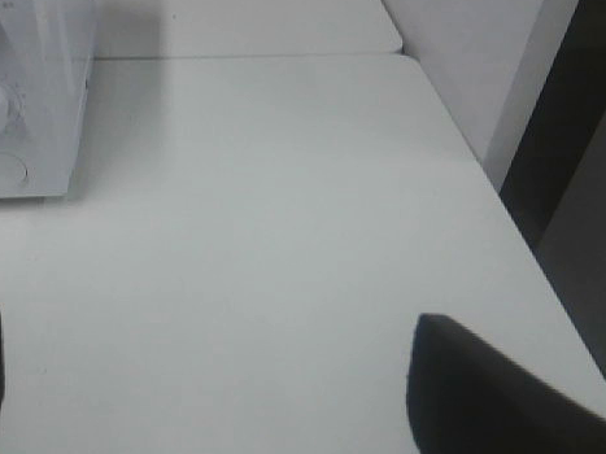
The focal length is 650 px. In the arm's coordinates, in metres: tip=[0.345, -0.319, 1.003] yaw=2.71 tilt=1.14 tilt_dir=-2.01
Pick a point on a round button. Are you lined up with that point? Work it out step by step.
Round button: at (3, 169)
Where the gripper would land, going straight down: below the picture
Gap right in the picture ≈ -0.150 m
Gap up in the picture ≈ 0.303 m
Picture right, in the arm's axes = (cos(yaw), sin(yaw)) = (cos(2.71), sin(2.71)) = (-0.908, 0.418)
Picture up, in the arm's axes = (-sin(yaw), cos(yaw)) = (-0.418, -0.908)
Move = gap right × picture right + gap up × picture up = -0.150 × (-0.908, 0.418) + 0.303 × (-0.418, -0.908) = (0.010, -0.338) m
Target = tip + move = (0.345, -0.319) + (0.010, -0.338) = (0.355, -0.657) m
Length of the move = √(0.010² + (-0.338)²) = 0.338 m
Lined up (within 0.02 m)? 0.338 ≥ 0.02, so no
